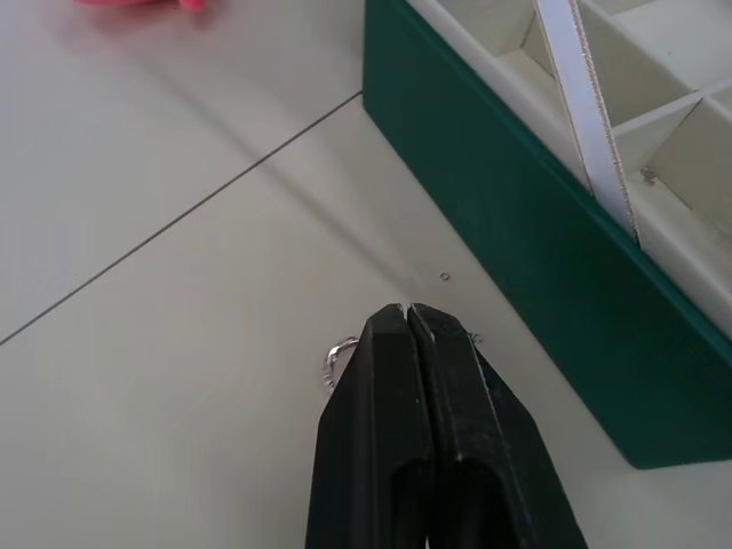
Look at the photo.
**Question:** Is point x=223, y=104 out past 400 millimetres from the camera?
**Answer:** no

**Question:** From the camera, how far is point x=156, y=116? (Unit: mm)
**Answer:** 194 millimetres

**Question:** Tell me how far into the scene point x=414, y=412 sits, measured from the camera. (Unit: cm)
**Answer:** 6.1 centimetres

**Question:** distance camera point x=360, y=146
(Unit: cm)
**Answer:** 18.7 centimetres

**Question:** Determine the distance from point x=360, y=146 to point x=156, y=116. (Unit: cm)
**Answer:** 9.0 centimetres

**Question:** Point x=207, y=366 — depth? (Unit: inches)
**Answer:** 5.6 inches

